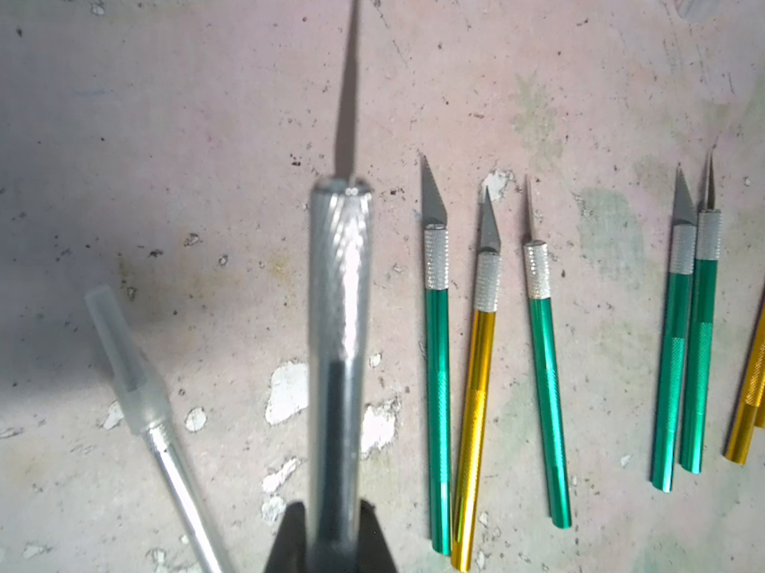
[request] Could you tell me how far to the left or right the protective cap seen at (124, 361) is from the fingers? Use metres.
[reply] 0.059 m left
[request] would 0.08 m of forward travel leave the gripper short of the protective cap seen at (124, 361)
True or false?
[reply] False
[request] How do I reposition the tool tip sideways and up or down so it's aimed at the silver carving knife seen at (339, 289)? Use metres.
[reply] 0.002 m right; 0.047 m up
